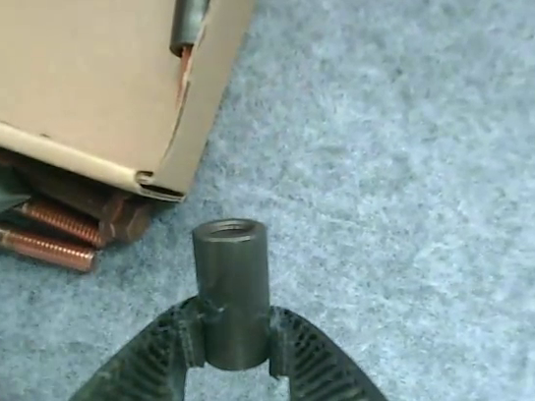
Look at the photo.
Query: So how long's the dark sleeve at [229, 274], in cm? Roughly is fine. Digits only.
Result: 4
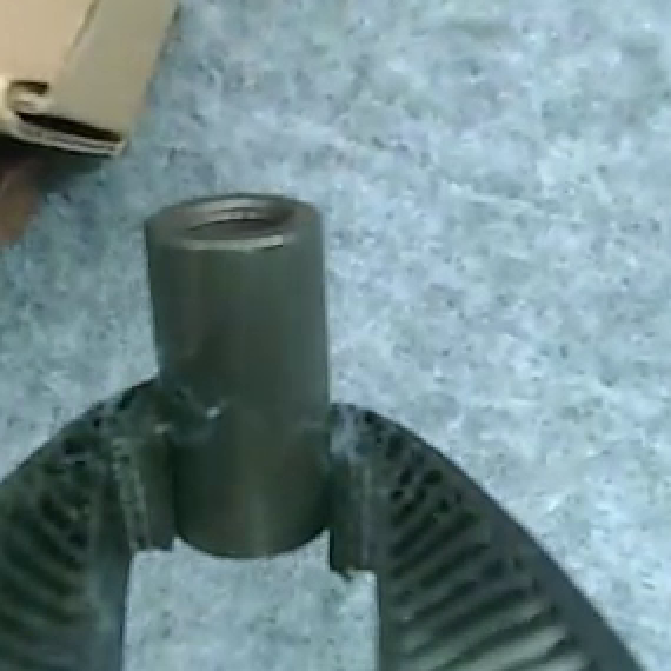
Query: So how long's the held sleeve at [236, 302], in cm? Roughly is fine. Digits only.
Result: 4
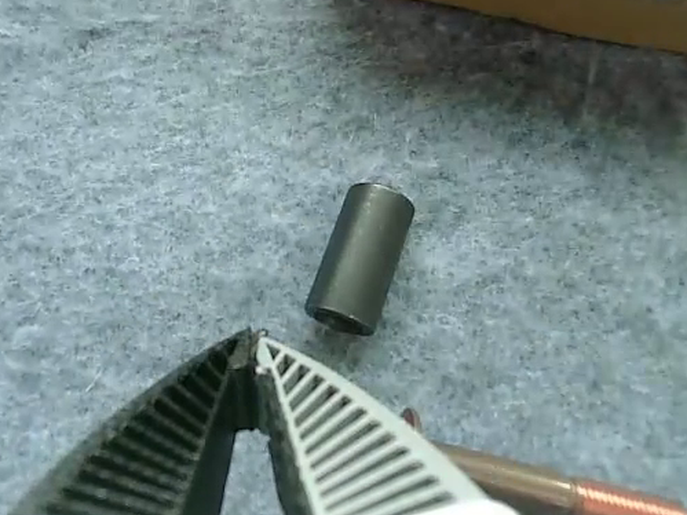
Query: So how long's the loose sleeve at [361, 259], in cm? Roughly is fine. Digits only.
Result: 4
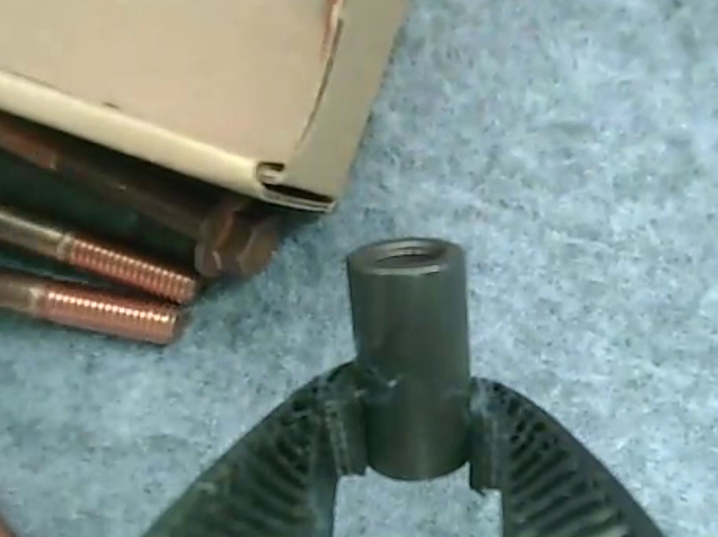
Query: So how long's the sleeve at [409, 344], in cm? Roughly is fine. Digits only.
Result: 4
